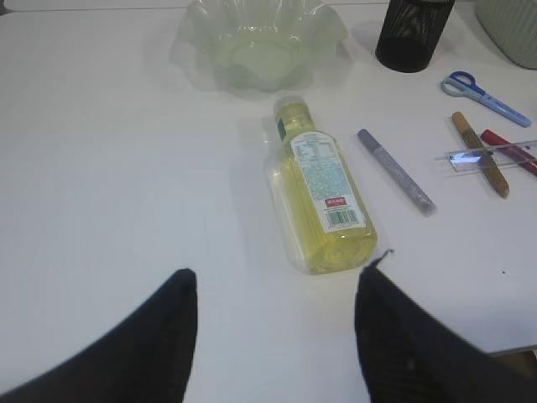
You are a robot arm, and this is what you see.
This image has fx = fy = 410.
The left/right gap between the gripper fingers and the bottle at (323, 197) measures 0.044 meters to the right.
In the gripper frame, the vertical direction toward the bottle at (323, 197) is down.
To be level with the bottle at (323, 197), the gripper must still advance 0.237 meters.
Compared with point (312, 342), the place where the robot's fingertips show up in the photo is higher.
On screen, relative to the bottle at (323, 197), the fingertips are lower.
